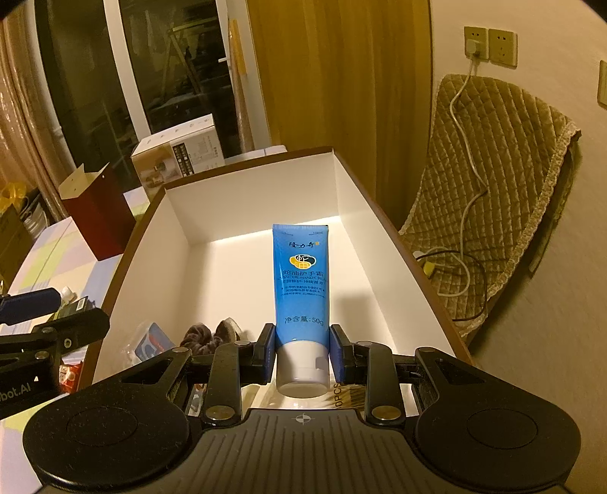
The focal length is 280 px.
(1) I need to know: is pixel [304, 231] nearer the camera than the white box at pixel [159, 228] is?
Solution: Yep.
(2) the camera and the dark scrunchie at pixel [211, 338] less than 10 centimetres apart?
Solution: Nope.
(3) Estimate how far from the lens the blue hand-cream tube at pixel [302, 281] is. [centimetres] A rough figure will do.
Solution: 16 centimetres.
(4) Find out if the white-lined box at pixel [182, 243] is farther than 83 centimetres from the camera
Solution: Nope.
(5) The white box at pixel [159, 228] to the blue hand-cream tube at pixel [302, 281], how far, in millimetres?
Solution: 252 millimetres.
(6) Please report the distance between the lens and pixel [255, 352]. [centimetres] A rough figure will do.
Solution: 10 centimetres.
